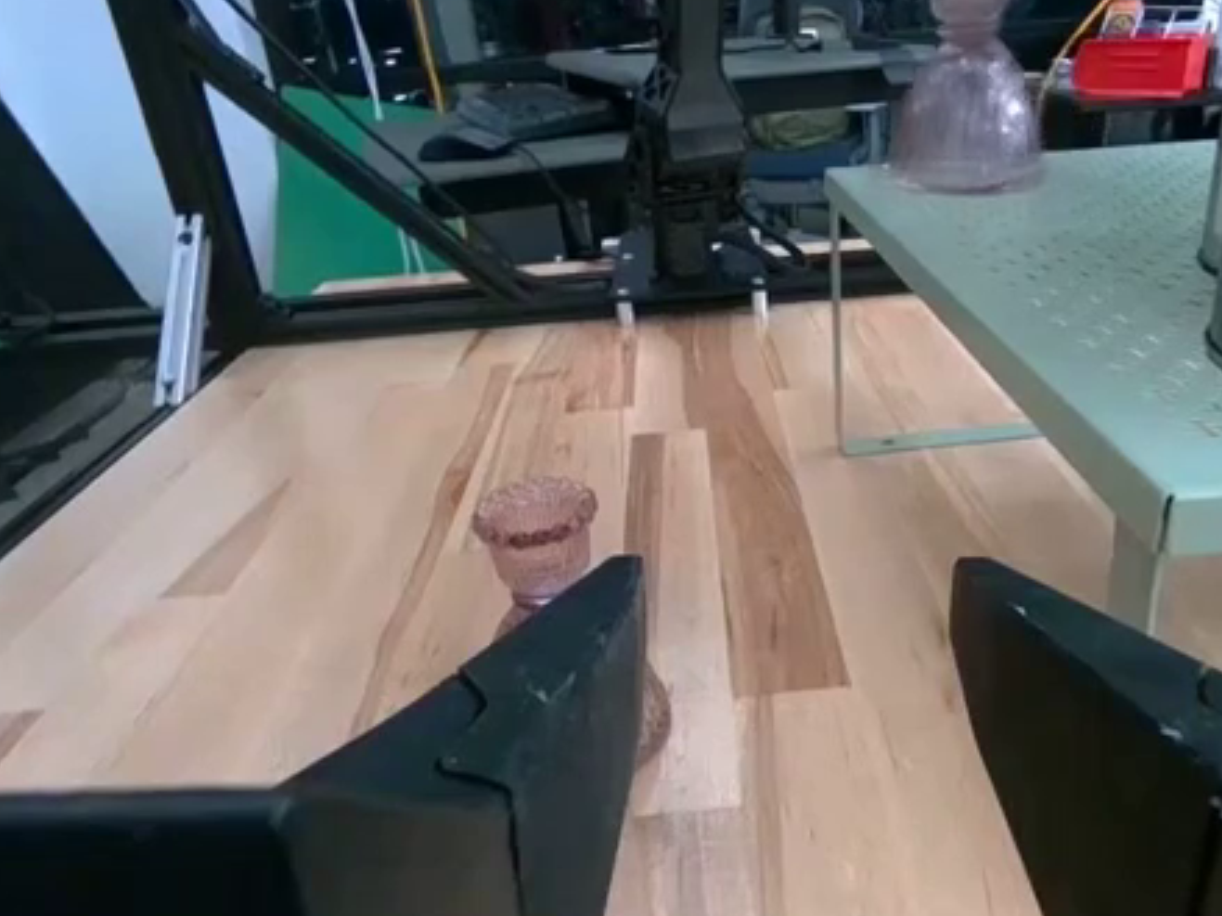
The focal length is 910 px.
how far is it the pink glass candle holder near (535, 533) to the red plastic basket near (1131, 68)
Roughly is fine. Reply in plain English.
Straight line: 2.40 metres.

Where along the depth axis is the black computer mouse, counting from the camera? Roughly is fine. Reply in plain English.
It's 1.13 metres away.

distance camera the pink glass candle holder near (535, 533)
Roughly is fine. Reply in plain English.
The pink glass candle holder near (535, 533) sits about 0.27 metres away.

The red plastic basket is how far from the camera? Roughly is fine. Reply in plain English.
The depth is 2.21 metres.

